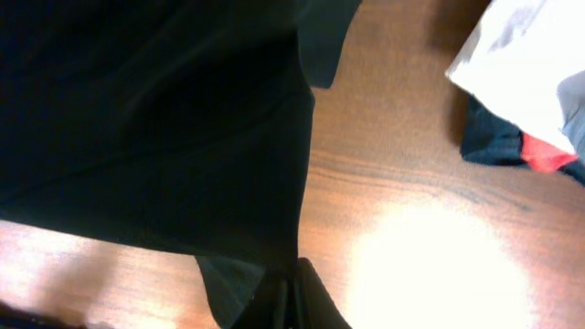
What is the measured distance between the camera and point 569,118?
0.227 metres

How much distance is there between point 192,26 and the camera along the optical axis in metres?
0.299

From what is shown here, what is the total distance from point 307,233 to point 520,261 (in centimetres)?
23.9

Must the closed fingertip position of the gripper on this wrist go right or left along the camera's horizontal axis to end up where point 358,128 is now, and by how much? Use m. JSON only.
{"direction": "right", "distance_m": 0.074}

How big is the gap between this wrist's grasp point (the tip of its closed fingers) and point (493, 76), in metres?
0.238

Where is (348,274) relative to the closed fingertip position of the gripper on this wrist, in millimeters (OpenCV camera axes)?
(73, 103, 272)

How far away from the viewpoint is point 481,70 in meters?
0.238

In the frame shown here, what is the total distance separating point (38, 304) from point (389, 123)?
593mm

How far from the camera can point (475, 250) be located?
333 millimetres

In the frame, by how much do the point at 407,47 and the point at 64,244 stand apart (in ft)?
1.711

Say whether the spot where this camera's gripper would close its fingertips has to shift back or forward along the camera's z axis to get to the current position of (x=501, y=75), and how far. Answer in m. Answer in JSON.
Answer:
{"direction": "forward", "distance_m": 0.136}

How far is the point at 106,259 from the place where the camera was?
1.389 ft

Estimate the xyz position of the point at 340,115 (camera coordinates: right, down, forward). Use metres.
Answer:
(0.054, -0.052, 0.319)

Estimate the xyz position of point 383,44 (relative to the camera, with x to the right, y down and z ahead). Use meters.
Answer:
(0.093, -0.119, 0.295)

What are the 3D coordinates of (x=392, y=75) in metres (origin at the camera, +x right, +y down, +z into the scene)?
(0.104, -0.090, 0.301)

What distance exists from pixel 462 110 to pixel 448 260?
17.1 cm

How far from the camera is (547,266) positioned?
1.062ft

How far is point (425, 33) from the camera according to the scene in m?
0.286

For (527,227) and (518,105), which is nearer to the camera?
(518,105)

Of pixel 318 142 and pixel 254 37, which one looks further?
pixel 318 142

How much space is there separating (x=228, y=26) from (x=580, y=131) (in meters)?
0.309

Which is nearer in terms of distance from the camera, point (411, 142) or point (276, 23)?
point (276, 23)

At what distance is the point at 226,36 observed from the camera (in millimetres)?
297

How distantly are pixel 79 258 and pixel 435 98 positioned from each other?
517mm

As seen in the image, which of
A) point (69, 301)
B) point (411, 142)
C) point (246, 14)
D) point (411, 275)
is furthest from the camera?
point (69, 301)

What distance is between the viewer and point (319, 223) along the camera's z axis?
356mm

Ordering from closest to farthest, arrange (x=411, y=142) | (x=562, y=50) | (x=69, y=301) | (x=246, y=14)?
(x=562, y=50), (x=246, y=14), (x=411, y=142), (x=69, y=301)
